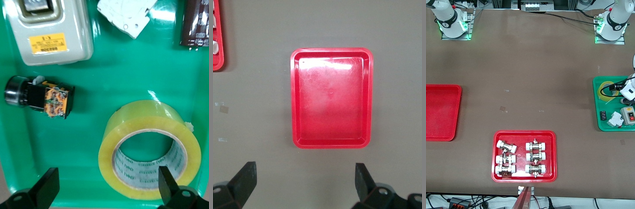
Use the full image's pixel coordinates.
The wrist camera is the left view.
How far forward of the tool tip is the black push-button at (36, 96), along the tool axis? 2.1 cm
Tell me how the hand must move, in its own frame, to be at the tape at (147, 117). Right: 3.7 cm, then up: 5.1 cm, then forward: 0.7 cm
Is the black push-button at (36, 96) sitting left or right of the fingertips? Left
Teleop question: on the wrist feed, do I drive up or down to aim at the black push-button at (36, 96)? Up
